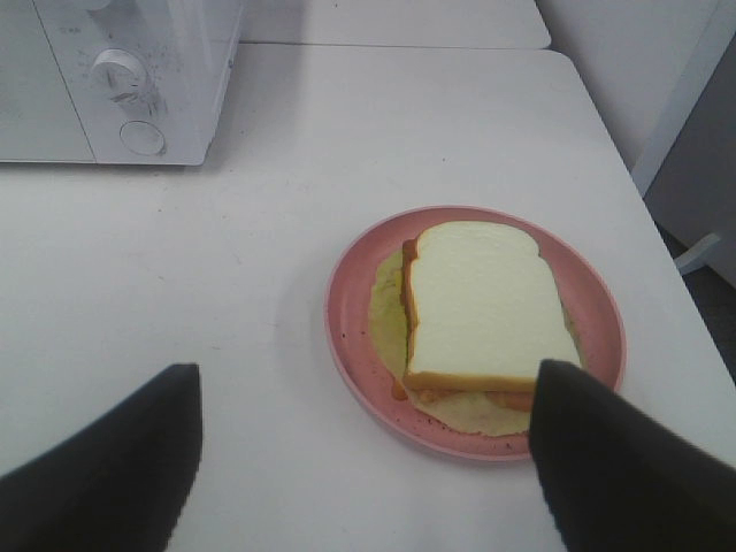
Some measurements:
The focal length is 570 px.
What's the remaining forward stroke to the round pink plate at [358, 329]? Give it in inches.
Approximately 11 in.
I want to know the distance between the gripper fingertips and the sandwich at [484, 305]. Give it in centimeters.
approx 27 cm
